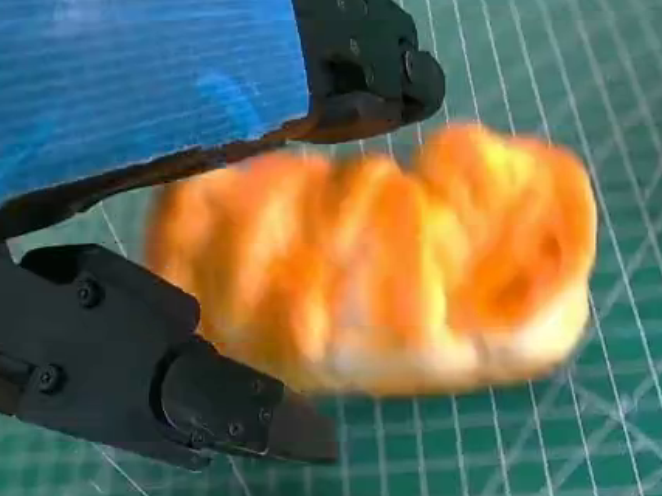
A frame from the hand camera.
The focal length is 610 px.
<question>What distance is the surface at (451, 450) from the camera at? Roughly is fine.</question>
<answer>0.15 metres</answer>
<question>How far into the scene is the surface at (482, 117), counting from the camera? Roughly is fine.</question>
<answer>0.20 metres</answer>
<question>What's the depth to the surface at (532, 25)? Roughly is fine.</question>
<answer>0.22 metres</answer>
